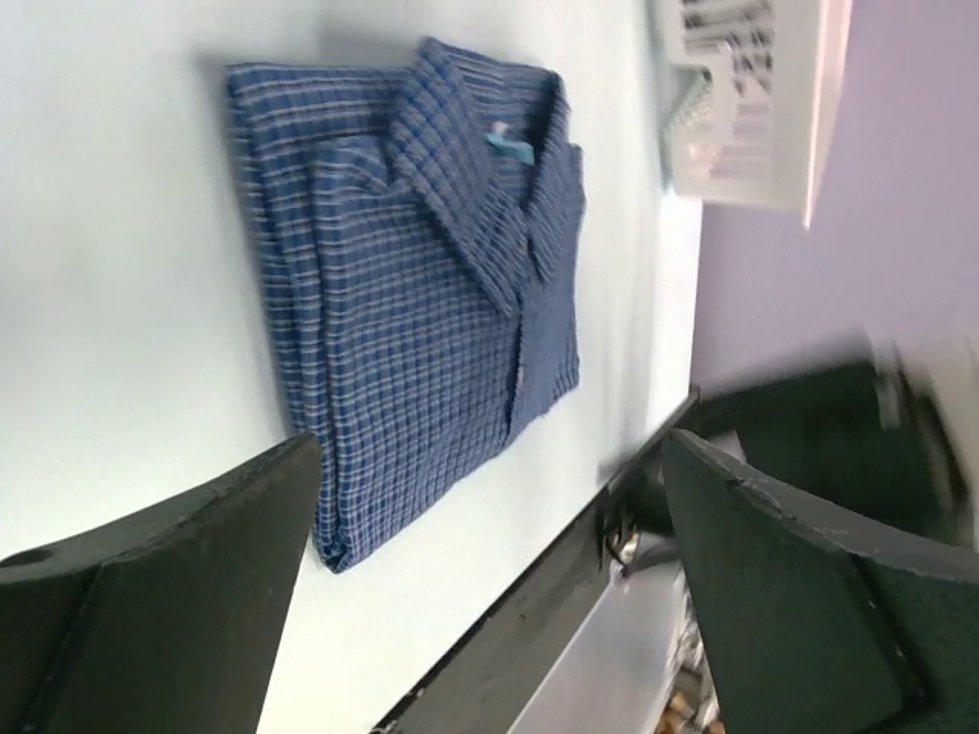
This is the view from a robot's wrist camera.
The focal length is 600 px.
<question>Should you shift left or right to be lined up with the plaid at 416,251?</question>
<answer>Left.</answer>
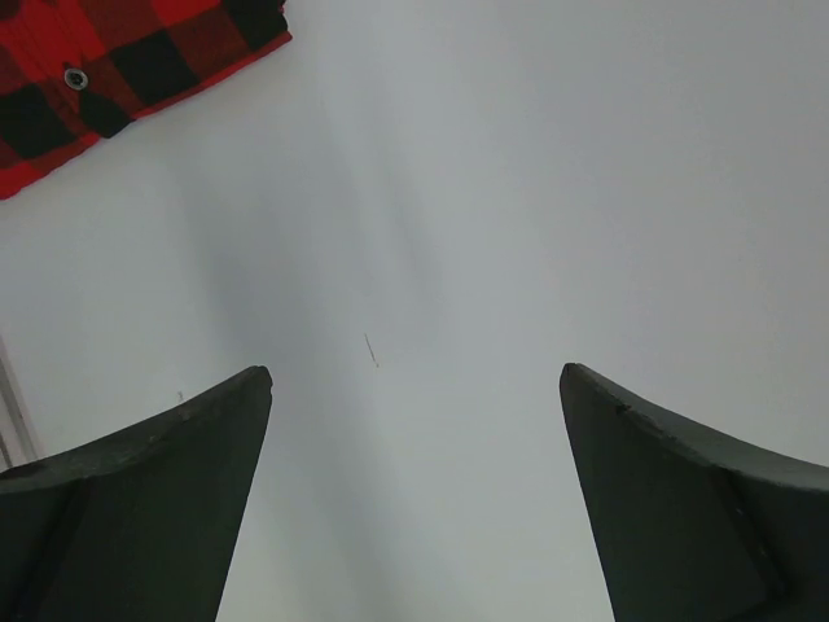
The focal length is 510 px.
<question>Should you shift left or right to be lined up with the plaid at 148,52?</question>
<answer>Left.</answer>
